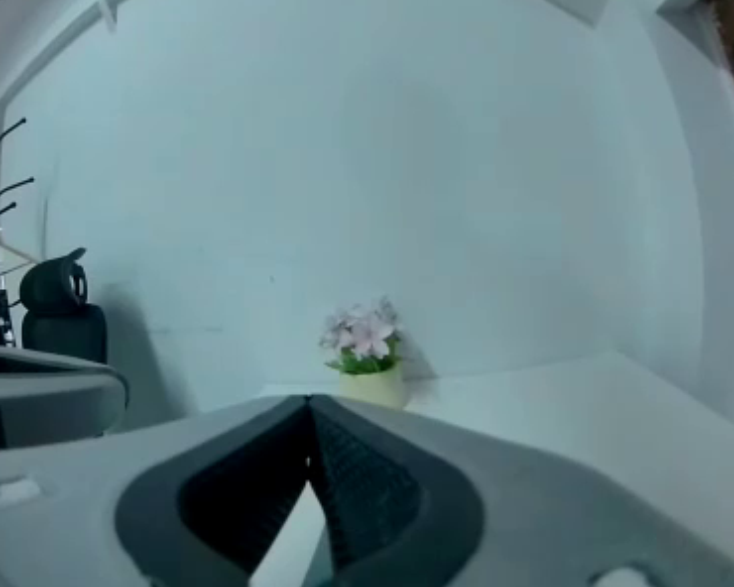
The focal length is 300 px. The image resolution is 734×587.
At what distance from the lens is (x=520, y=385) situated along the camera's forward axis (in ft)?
1.919

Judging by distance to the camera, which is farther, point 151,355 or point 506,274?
point 151,355

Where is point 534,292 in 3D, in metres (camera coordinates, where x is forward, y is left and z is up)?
(0.625, -0.358, -0.006)

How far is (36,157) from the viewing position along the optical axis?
74.8 centimetres

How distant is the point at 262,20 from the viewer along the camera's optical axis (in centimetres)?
57.5

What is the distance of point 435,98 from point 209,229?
2.087 ft

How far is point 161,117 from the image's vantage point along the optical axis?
652 millimetres

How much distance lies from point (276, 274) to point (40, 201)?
1197mm

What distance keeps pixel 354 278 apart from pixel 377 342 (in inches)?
7.80

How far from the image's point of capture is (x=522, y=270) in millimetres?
621

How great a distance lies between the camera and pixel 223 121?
636mm

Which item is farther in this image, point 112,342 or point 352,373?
point 112,342

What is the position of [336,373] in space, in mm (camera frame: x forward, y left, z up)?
(703, 68, -189)

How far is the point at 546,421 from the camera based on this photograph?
0.460m

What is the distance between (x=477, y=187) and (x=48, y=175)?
156.2 cm

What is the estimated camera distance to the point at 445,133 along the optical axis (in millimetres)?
590

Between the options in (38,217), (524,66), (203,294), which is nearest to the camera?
(524,66)

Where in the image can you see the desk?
[606,411]
